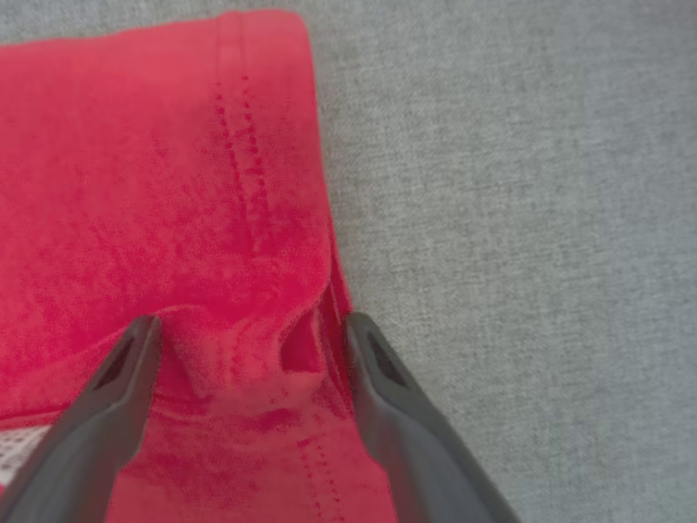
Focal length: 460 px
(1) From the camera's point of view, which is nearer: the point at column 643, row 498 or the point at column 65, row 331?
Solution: the point at column 65, row 331
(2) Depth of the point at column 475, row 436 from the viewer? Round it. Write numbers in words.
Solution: twelve centimetres
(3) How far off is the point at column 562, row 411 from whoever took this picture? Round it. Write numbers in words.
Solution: twelve centimetres
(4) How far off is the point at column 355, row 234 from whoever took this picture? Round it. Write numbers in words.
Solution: eleven centimetres
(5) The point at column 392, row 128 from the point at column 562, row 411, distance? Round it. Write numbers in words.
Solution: eight centimetres
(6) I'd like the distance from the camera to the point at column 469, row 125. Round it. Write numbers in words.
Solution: twelve centimetres
